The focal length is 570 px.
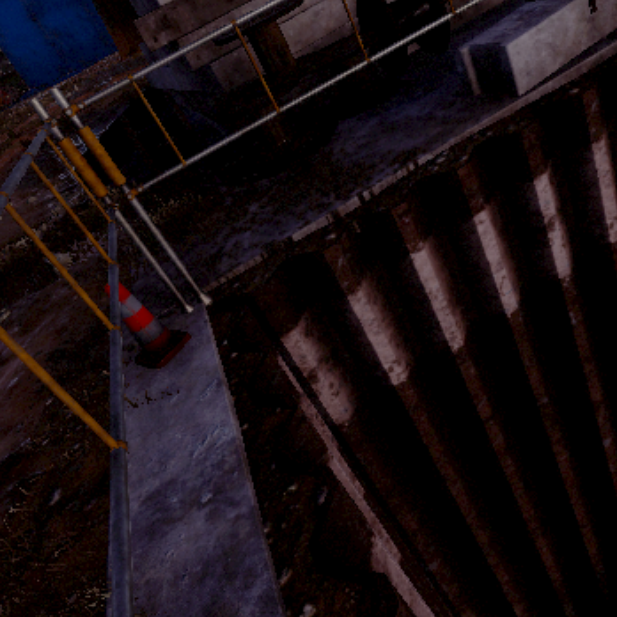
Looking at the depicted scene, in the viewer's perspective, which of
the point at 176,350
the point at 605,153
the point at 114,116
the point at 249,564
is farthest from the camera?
the point at 114,116

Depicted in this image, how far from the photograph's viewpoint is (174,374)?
3.10 meters

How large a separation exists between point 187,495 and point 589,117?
338cm

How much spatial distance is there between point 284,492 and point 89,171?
203 cm

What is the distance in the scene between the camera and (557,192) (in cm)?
396

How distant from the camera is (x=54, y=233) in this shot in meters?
6.63

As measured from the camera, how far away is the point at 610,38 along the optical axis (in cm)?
407

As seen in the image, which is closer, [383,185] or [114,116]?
[383,185]

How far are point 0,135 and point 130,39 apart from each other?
819 cm

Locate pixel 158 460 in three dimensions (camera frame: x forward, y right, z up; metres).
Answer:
(2.58, -0.64, -0.67)

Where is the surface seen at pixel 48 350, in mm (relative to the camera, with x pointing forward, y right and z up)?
(4138, -1773, -289)

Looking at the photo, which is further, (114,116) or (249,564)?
(114,116)

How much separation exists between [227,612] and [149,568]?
44 centimetres

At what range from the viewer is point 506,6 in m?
6.11

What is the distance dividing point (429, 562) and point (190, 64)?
5.24m

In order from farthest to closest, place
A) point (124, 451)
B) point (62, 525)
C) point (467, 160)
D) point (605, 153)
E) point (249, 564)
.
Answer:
point (605, 153)
point (467, 160)
point (62, 525)
point (249, 564)
point (124, 451)

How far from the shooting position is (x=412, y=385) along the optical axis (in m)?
4.14

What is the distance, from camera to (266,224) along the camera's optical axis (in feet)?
13.7

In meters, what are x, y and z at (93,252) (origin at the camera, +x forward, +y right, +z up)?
(5.31, -1.90, 0.50)

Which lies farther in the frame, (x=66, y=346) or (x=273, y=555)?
(x=66, y=346)

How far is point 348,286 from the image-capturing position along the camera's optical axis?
3.62 m

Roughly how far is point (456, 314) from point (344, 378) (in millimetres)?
932

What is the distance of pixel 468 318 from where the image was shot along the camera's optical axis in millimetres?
4206
